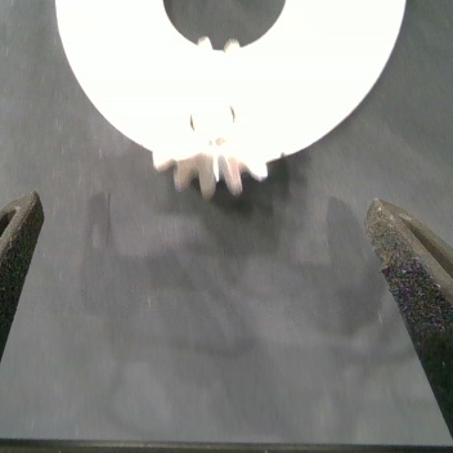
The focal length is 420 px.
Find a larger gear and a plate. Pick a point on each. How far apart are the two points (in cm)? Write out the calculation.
Larger gear: at (211, 164), depth ≈ 14.6 cm
Plate: at (119, 67), depth ≈ 17.3 cm
Gap in the image plane ≈ 5.6 cm
Depth gap = 17.3 - 14.6 = 2.7 cm
Total distance = √(gap in the image plane² + depth gap²) = √(5.6² + 2.7²) = 6.2 cm
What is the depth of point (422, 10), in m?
0.17
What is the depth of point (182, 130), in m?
0.17
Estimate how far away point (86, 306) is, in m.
0.19
